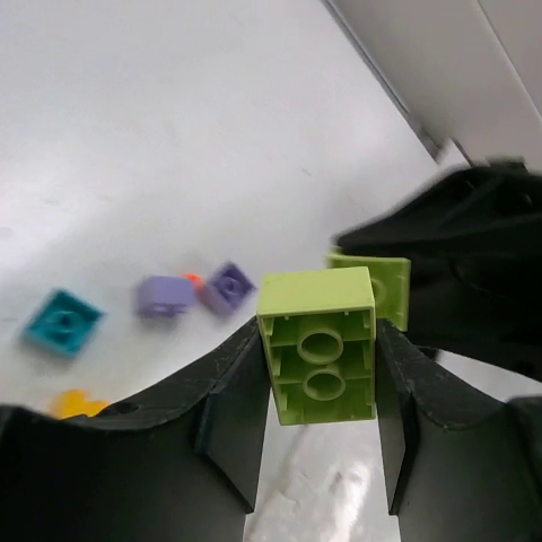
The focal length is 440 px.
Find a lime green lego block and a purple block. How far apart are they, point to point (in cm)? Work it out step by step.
Lime green lego block: pixel (316, 315), depth ~ 13.1 cm
Purple block: pixel (163, 296), depth ~ 29.7 cm
Offset in the image plane ~ 11.2 cm
Depth offset = 29.7 - 13.1 = 16.6 cm
Distance = sqrt(offset in the image plane**2 + depth offset**2) = sqrt(11.2**2 + 16.6**2) = 20.0 cm
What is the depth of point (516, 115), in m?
0.675
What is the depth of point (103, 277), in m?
0.303
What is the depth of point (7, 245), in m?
0.270
